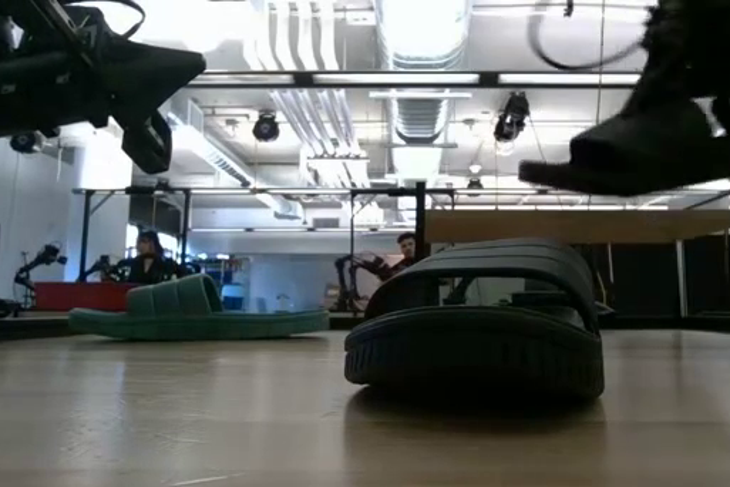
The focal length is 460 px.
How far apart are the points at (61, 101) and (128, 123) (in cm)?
4.9
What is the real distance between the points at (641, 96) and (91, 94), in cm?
46.4
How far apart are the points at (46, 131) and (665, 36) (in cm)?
52.4
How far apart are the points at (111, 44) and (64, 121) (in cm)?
7.7
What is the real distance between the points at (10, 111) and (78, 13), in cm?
10.6
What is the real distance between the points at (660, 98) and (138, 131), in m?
0.469
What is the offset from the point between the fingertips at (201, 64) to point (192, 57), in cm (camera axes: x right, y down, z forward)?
-0.6, -0.4, -0.4
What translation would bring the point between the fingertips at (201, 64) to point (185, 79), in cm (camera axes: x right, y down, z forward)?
-1.2, 1.3, -0.3
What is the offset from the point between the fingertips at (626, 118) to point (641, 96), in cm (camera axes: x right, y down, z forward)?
0.4, -1.4, -1.6
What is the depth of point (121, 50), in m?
0.384
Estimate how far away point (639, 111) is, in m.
0.395
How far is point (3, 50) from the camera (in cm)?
40.0
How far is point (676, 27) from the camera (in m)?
0.363
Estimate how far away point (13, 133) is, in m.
0.393
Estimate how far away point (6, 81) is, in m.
0.364
